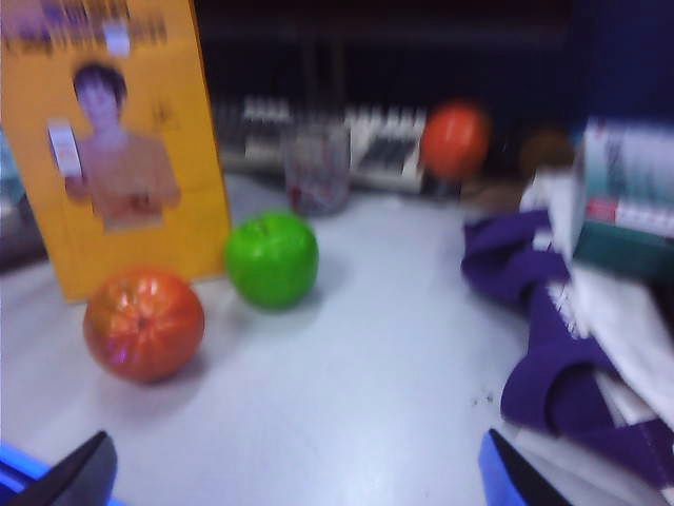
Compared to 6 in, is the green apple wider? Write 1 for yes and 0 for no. 0
